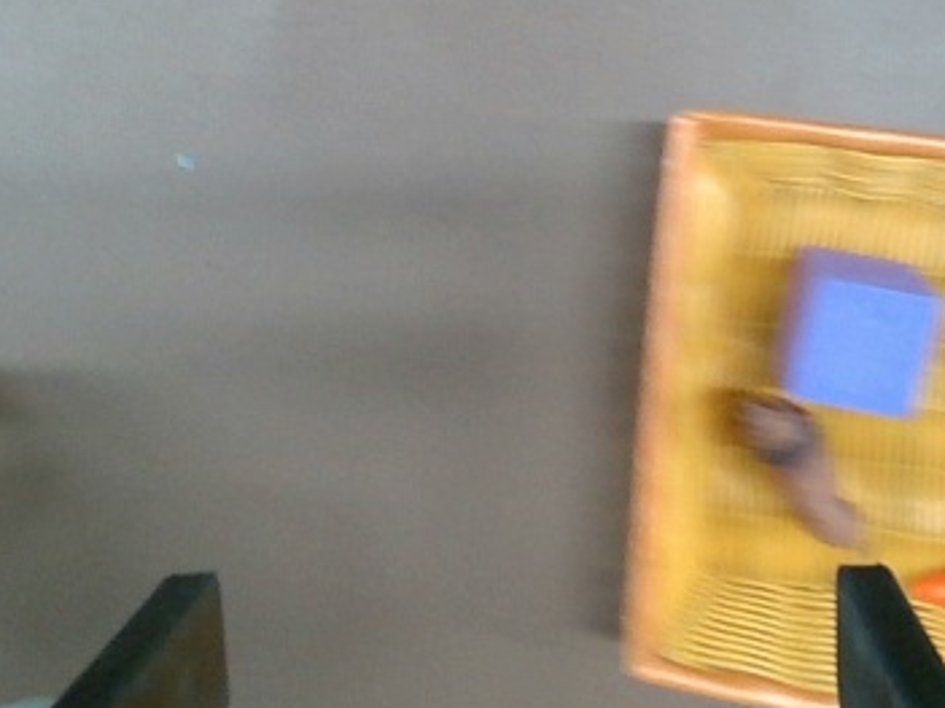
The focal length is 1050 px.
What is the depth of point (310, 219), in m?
0.563
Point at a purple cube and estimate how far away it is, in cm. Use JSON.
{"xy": [857, 335], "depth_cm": 48.4}
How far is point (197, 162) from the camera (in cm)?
56.7
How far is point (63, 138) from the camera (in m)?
0.576
